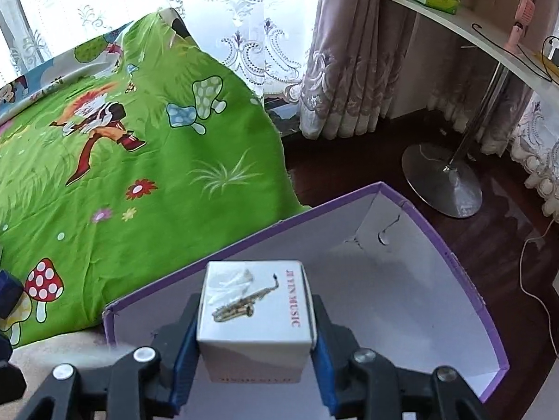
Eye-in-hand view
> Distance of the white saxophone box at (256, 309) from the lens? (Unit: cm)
10.1 centimetres.
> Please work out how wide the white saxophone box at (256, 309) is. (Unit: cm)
Somewhere near 4.3 centimetres.
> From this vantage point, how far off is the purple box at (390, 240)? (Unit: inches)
It's 12.1 inches away.
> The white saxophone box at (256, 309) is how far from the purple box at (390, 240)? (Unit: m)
Straight line: 0.260 metres.
